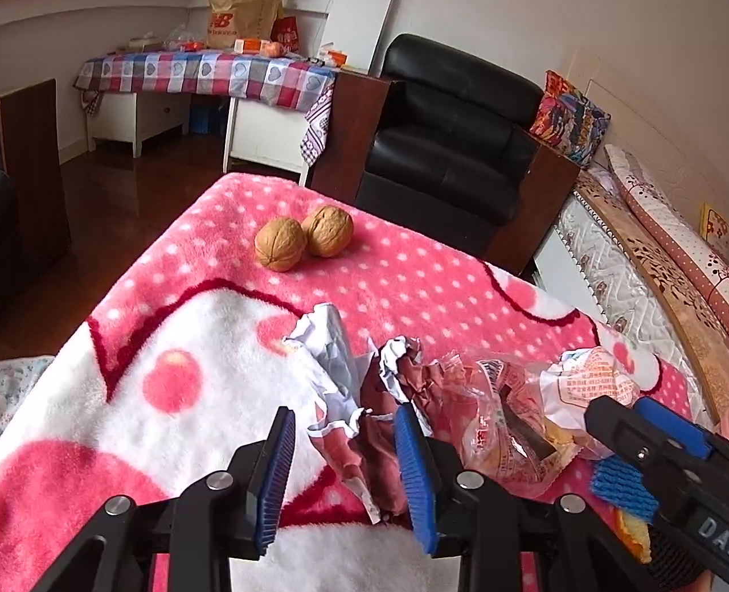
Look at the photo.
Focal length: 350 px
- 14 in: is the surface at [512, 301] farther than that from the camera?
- no
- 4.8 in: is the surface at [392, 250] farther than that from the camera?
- yes
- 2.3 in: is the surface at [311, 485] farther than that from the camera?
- yes
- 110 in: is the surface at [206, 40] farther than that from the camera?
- no
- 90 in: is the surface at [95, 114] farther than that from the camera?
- no
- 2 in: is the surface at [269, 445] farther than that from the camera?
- yes
